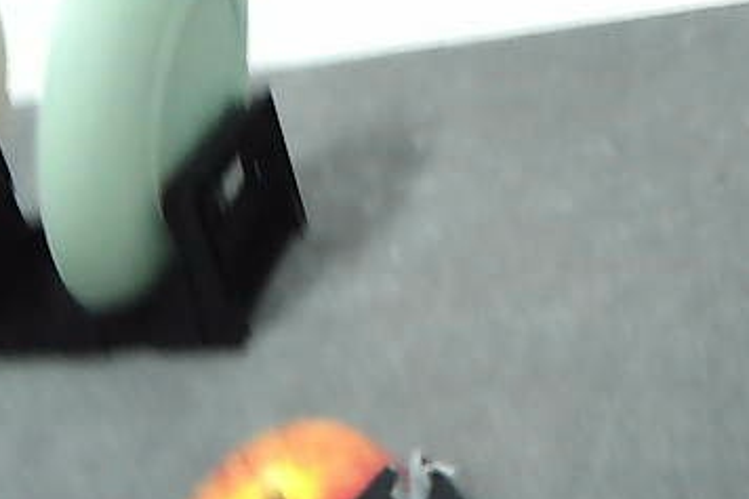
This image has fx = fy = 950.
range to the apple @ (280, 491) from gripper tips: 13 cm
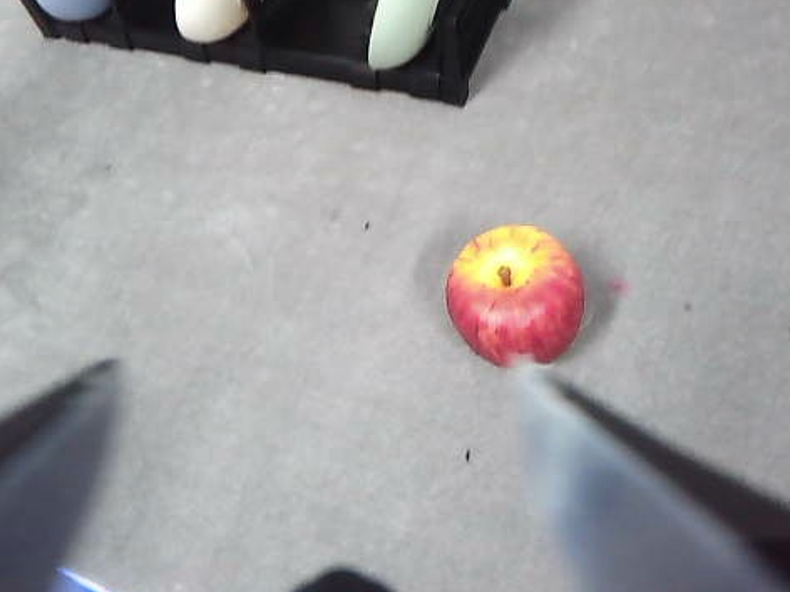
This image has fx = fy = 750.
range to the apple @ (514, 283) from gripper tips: 27 cm
